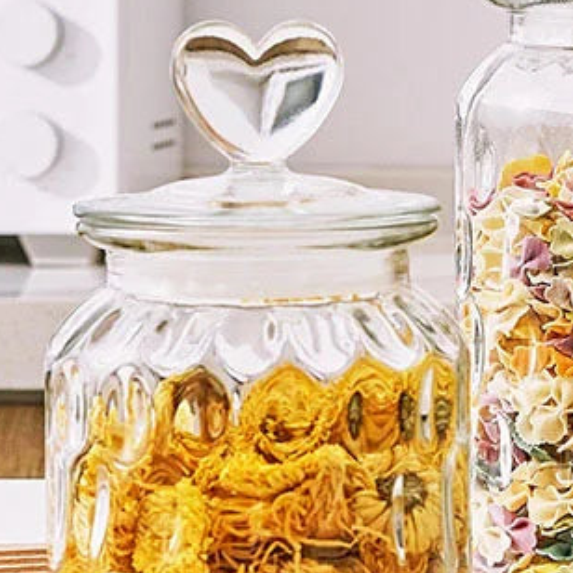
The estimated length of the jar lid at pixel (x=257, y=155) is 9.9 cm.
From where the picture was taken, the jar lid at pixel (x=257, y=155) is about 90.2 cm away.
